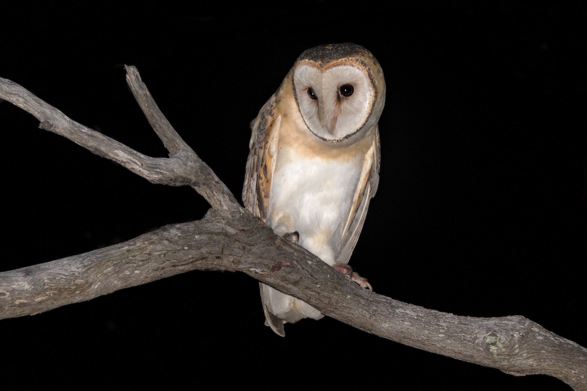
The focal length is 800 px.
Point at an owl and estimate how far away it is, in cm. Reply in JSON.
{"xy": [317, 161], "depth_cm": 92.6}
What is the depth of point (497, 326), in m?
0.834
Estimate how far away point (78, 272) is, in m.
0.702
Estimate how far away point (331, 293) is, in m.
0.850
